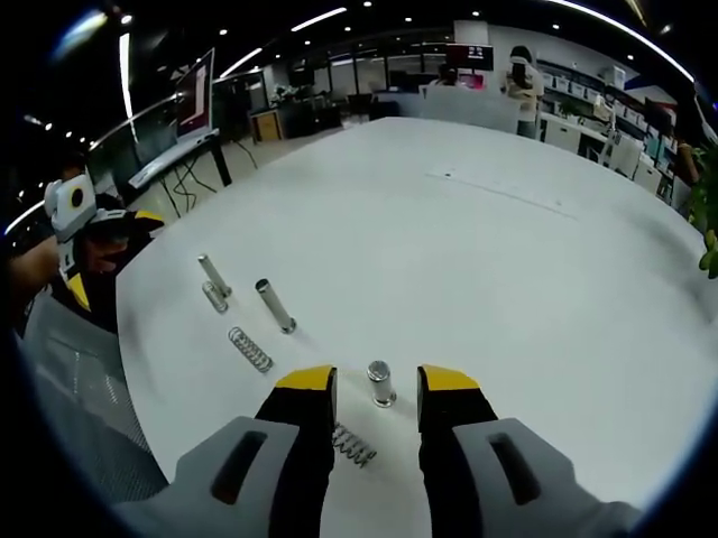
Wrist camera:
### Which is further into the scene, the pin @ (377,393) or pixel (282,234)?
pixel (282,234)

